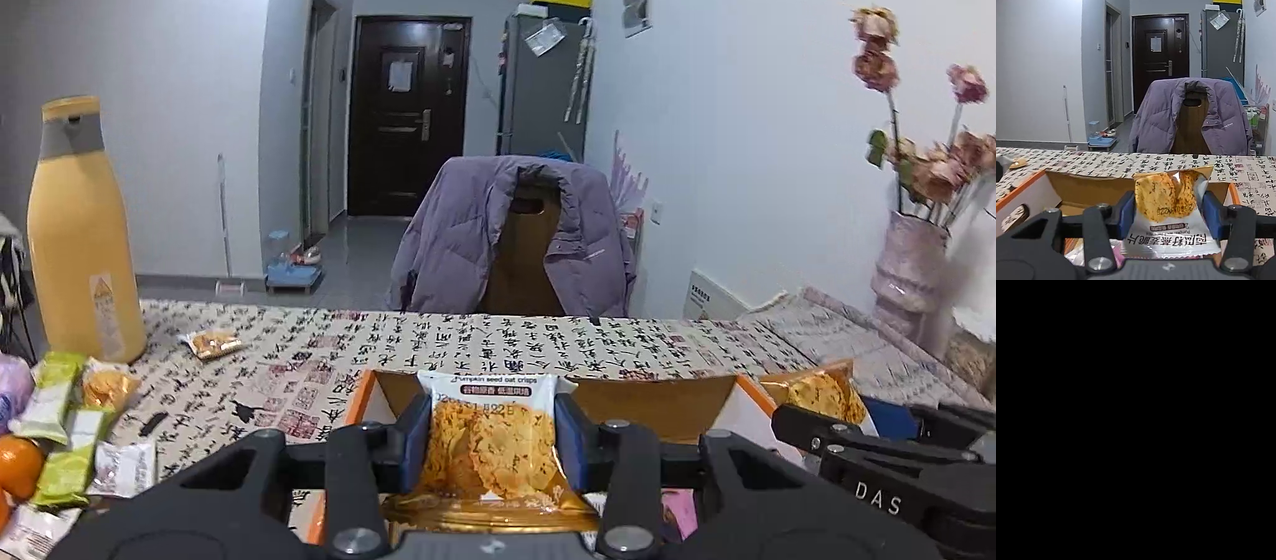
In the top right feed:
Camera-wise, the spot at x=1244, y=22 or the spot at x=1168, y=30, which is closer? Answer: The spot at x=1244, y=22.
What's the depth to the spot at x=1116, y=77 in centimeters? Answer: 393cm.
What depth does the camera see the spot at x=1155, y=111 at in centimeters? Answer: 116cm.
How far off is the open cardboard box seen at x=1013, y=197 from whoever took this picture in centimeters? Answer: 32cm.
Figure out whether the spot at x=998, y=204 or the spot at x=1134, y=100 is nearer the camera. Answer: The spot at x=998, y=204.
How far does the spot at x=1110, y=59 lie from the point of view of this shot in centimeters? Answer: 374cm.
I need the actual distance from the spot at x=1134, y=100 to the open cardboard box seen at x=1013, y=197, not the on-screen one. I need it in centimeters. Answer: 462cm.
